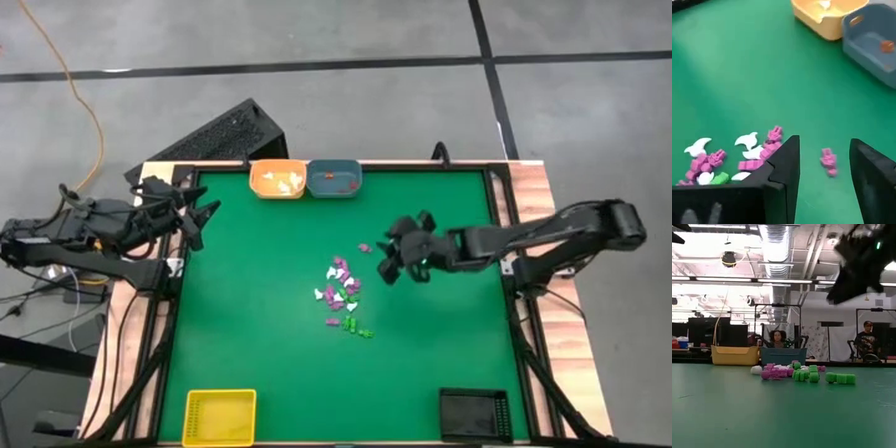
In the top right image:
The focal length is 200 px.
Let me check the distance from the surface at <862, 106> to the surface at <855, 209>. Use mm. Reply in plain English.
The segment joining the surface at <862, 106> and the surface at <855, 209> has a length of 139 millimeters.
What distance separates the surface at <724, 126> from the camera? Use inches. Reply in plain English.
Along the camera's viewing axis, the surface at <724, 126> is 11.7 inches out.
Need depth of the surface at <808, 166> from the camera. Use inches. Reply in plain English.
In camera coordinates, the surface at <808, 166> has a depth of 9.6 inches.
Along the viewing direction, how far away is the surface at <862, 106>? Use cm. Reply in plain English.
Relative to the camera, the surface at <862, 106> sits at a depth of 28.4 centimeters.
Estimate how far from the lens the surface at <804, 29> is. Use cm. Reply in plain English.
In camera coordinates, the surface at <804, 29> has a depth of 41.0 centimeters.
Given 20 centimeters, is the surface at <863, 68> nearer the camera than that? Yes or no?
no
